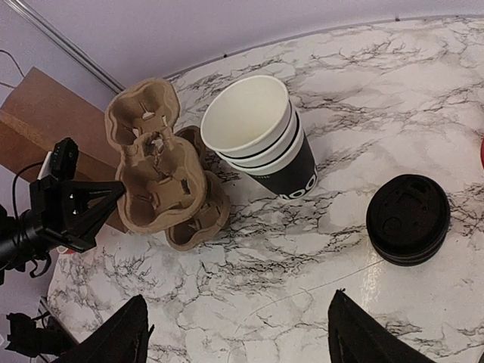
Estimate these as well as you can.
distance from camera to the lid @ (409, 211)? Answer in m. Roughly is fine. 0.21 m
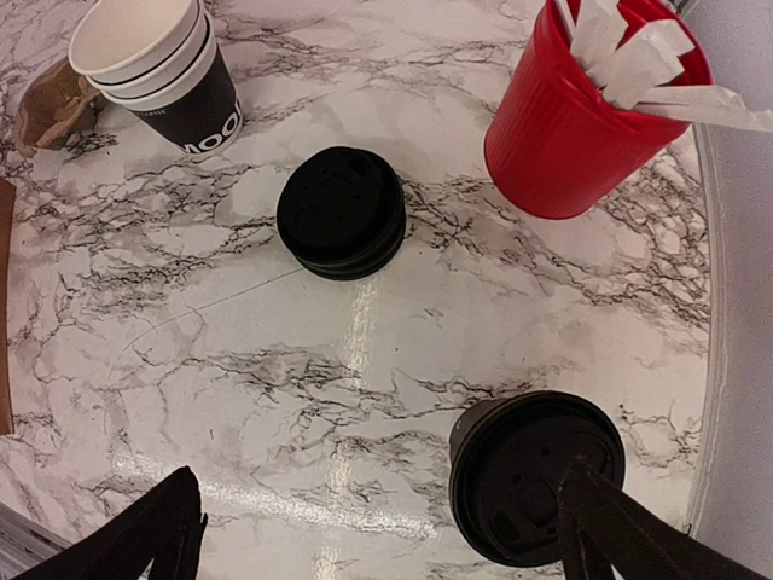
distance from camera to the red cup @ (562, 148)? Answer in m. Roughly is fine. 0.21 m
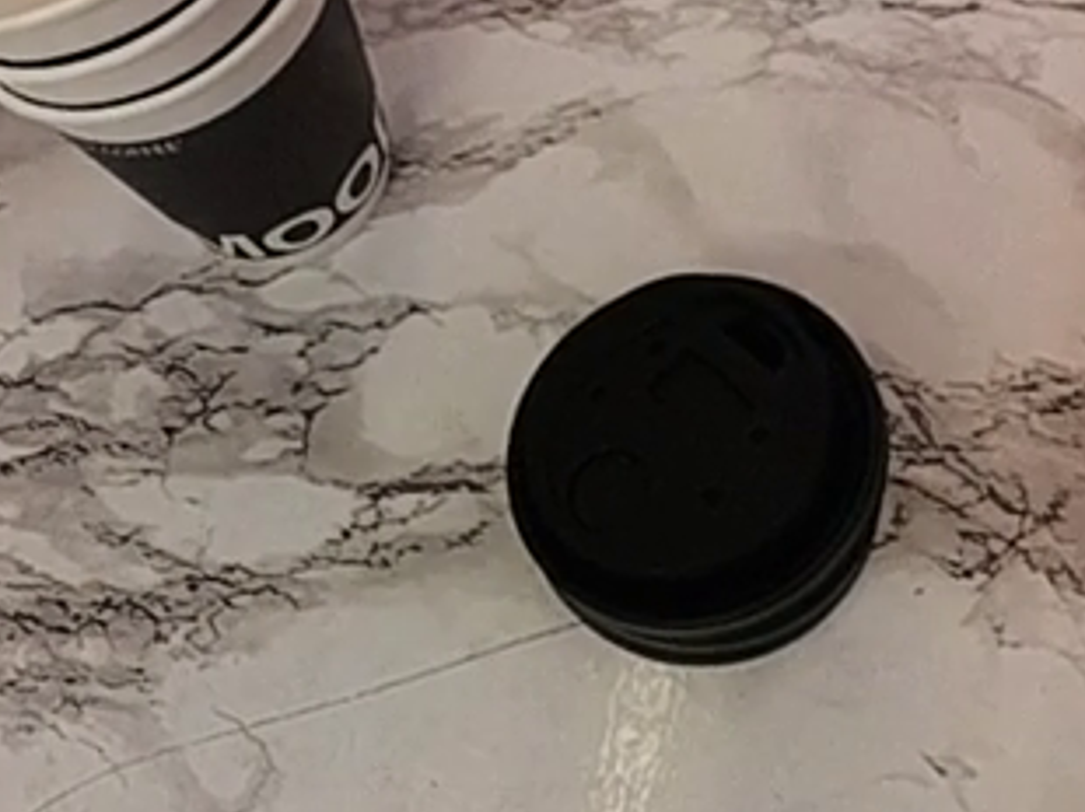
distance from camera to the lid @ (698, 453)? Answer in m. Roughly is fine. 0.26 m
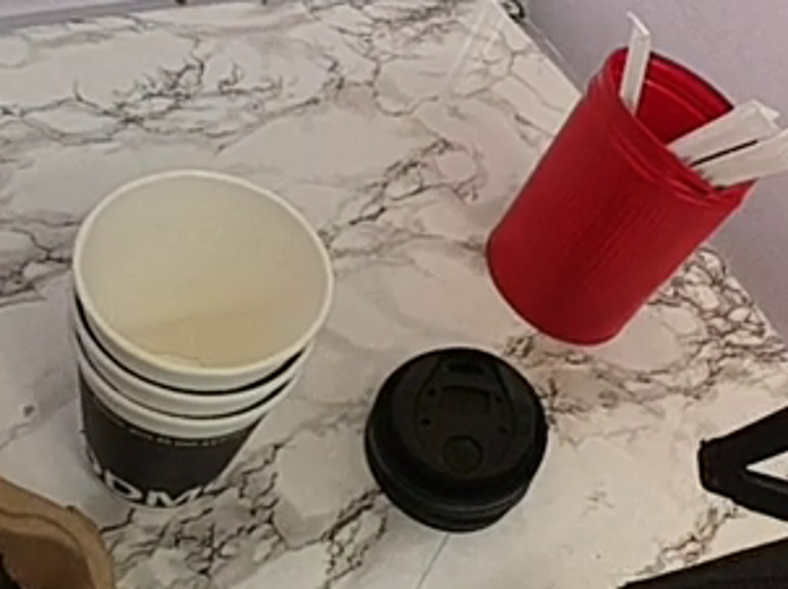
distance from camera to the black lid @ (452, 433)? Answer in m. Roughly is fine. 0.42 m
